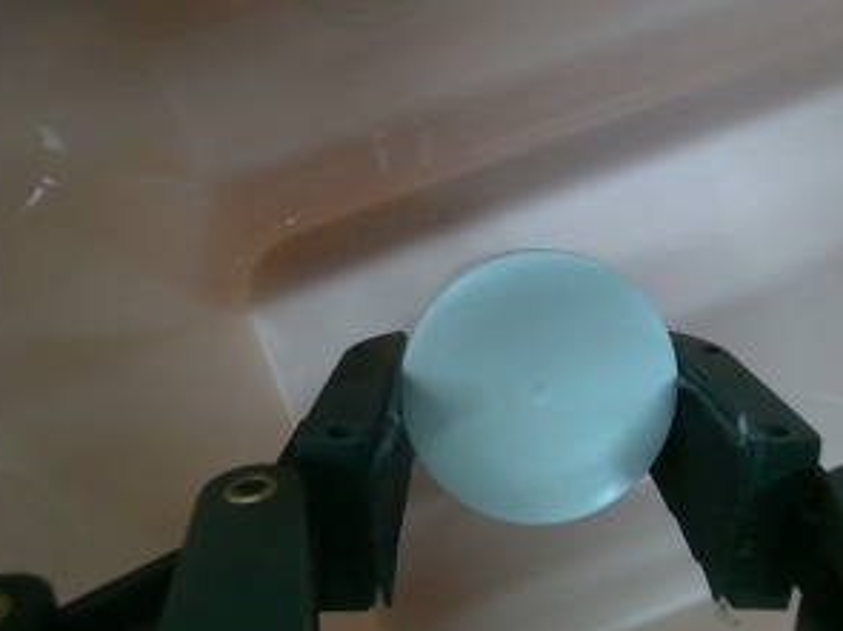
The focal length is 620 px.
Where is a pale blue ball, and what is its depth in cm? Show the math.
Location: (535, 406)
Endpoints: (404, 386), (675, 386)
Size in the image = 675 - 404 = 271 px
Actual size ≈ 3.8 cm
Distance = focal length × actual size / size in the image = 620 × 3.8 / 271 = 8.7 cm
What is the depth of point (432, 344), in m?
0.085
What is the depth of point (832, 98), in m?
0.179
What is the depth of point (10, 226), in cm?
16.4
